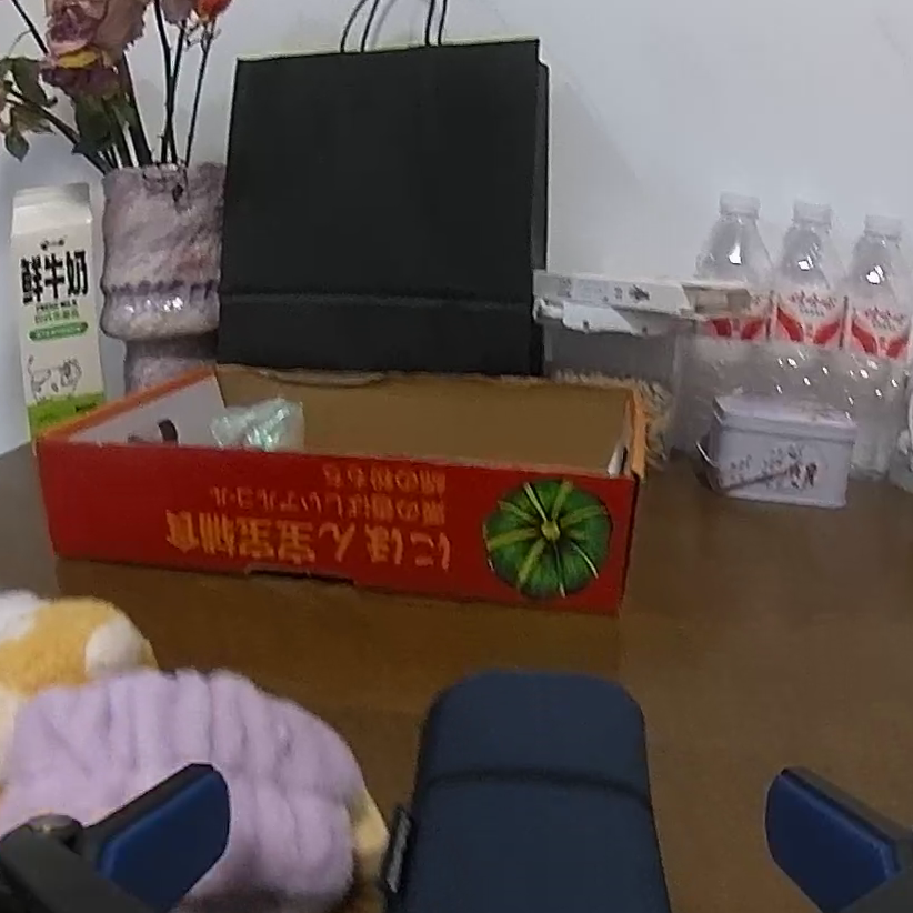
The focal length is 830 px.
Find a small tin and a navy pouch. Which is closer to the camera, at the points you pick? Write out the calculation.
Small tin: pixel (778, 450), depth: about 56.8 cm
Navy pouch: pixel (528, 828), depth: about 21.0 cm
Comparison: 21.0 < 56.8
Closer to the camera: navy pouch
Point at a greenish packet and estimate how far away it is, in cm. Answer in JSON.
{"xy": [258, 422], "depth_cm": 53.2}
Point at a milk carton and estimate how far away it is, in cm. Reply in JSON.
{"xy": [58, 294], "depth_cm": 59.1}
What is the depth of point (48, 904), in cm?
6.7
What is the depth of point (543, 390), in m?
0.58
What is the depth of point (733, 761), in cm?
29.0
